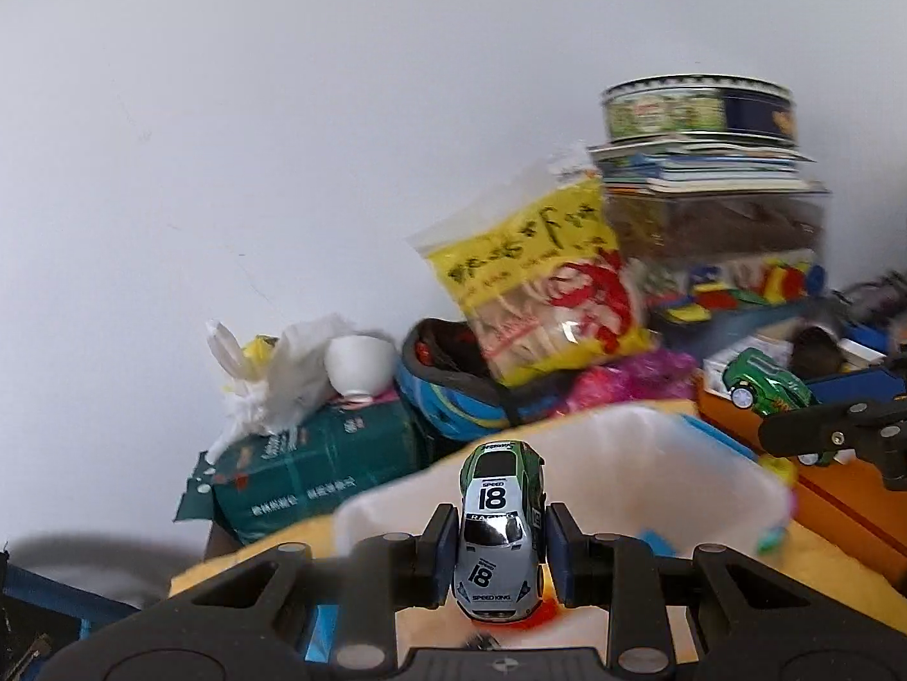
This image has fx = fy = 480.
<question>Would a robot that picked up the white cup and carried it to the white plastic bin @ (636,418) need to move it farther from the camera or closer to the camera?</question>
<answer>closer</answer>
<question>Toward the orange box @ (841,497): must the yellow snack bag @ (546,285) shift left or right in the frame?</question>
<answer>right</answer>
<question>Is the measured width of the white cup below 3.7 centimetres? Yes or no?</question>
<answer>no</answer>
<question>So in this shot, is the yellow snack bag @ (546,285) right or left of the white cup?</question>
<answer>right</answer>
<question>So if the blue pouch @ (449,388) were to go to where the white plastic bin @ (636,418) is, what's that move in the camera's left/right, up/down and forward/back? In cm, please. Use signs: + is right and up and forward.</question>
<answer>17.1, -3.2, -15.9</answer>
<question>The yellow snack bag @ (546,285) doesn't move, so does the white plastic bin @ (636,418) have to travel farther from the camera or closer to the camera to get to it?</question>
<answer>farther</answer>
